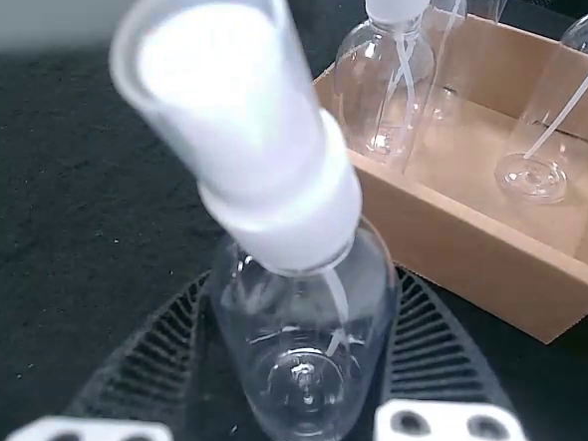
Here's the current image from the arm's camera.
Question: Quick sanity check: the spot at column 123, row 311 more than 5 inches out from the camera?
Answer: yep

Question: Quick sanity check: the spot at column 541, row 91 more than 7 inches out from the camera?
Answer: yep

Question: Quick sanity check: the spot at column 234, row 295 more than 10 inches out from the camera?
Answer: nope

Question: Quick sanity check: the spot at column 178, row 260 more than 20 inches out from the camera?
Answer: nope

